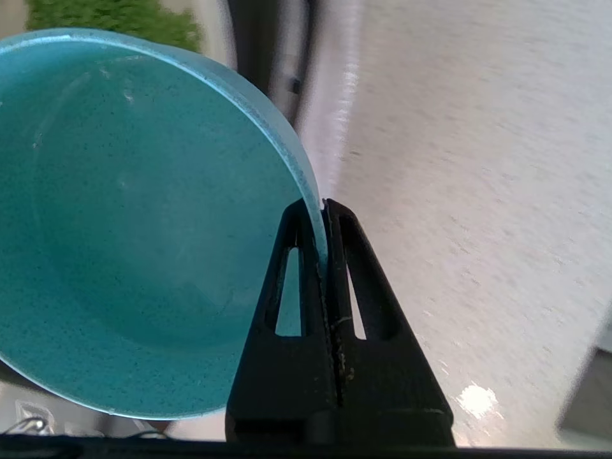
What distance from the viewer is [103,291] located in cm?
15.3

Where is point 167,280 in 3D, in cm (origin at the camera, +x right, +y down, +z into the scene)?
(-5.5, 2.0, 16.0)

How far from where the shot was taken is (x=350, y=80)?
0.332 meters

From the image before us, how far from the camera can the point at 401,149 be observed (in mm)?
344

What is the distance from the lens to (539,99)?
12.87 inches

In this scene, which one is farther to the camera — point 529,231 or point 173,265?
point 529,231

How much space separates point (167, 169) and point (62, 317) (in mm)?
65

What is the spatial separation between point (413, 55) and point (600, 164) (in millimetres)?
167

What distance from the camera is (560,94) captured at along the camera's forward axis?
12.77 inches

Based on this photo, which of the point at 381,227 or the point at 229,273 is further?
the point at 381,227

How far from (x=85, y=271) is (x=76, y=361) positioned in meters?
0.036

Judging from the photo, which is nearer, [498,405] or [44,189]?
[44,189]

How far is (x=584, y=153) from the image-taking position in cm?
33.0

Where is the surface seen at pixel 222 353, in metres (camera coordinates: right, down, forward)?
(-0.032, 0.047, 0.152)

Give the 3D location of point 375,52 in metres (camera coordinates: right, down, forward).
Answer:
(0.054, -0.140, 0.328)

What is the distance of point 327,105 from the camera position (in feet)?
1.098

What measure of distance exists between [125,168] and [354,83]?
0.233 metres

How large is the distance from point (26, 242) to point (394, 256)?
28.6 cm

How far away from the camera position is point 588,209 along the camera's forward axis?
0.337m

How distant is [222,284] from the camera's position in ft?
0.526

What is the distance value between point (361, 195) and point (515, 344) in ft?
0.617
